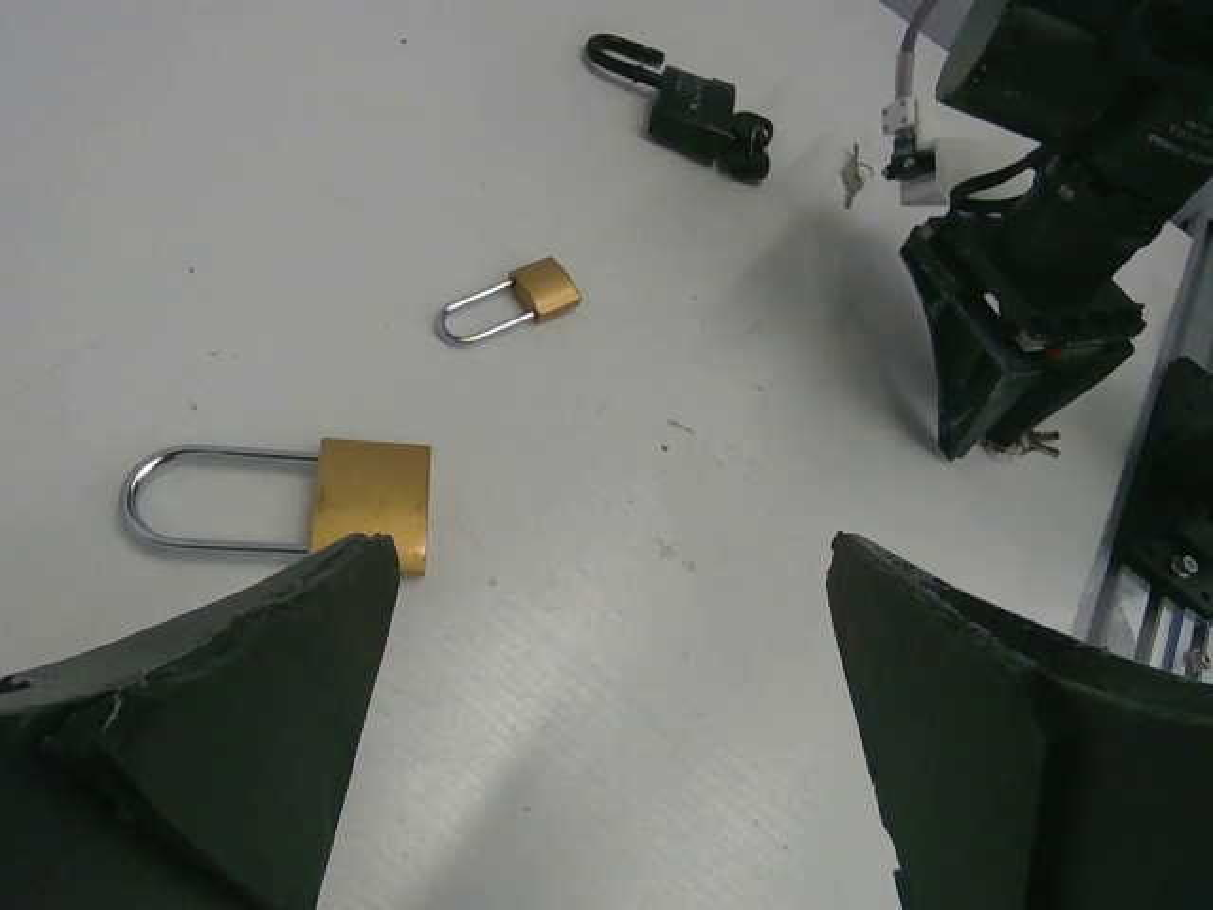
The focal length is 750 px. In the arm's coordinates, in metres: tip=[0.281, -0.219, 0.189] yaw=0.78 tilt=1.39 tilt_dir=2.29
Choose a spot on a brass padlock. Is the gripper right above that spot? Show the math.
Brass padlock: at (372, 484)
Where the gripper would land: (491, 708)
Gap right in the picture ≈ -0.058 m
Gap up in the picture ≈ 0.081 m
Picture right, in the arm's axes = (cos(yaw), sin(yaw)) = (cos(0.78), sin(0.78)) = (0.711, 0.703)
Picture up, in the arm's axes = (-sin(yaw), cos(yaw)) = (-0.703, 0.711)
Move = gap right × picture right + gap up × picture up = -0.058 × (0.711, 0.703) + 0.081 × (-0.703, 0.711) = (-0.098, 0.017) m
Target = tip + move = (0.281, -0.219) + (-0.098, 0.017) = (0.183, -0.202) m
Length of the move = √((-0.098)² + 0.017²) = 0.099 m
Lined up (within 0.02 m)? 0.099 ≥ 0.02, so no
